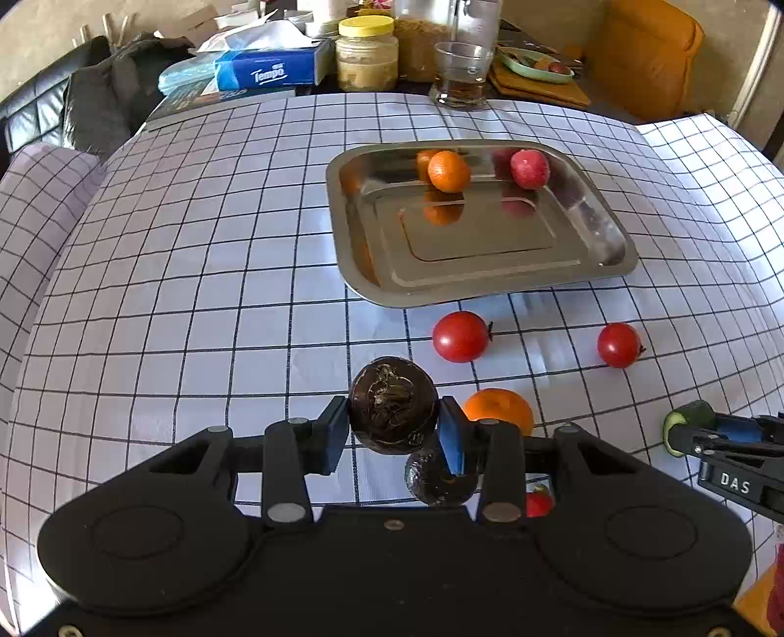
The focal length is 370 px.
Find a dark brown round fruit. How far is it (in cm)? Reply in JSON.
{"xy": [393, 399], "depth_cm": 14.3}
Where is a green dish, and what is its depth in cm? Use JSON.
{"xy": [510, 62], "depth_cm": 49.2}
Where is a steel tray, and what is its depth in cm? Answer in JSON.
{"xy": [412, 244], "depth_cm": 29.9}
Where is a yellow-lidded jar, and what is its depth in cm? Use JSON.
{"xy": [366, 47], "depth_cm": 38.6}
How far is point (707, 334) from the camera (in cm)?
26.5
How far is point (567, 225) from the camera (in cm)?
32.3
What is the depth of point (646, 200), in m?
0.367
